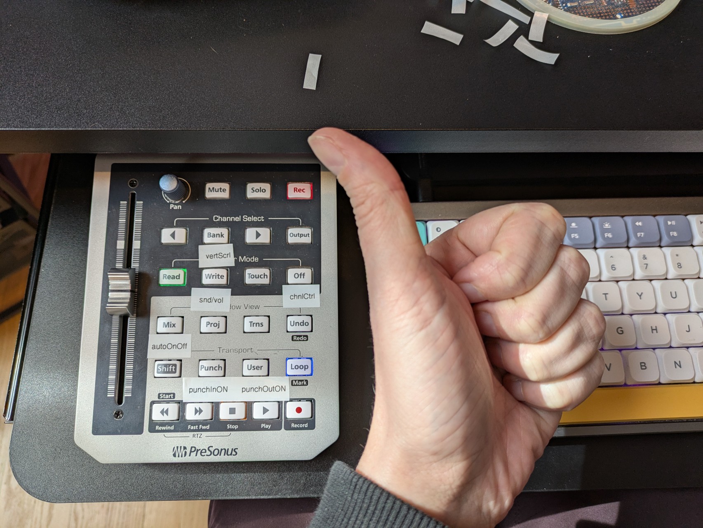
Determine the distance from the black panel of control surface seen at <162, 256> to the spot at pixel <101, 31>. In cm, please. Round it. 11
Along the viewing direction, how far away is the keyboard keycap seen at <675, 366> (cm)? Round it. 35
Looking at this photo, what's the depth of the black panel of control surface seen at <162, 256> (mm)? 334
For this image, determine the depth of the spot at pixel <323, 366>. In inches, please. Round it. 13
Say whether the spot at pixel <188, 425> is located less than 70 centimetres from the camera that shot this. yes
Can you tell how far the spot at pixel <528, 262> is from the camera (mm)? 306
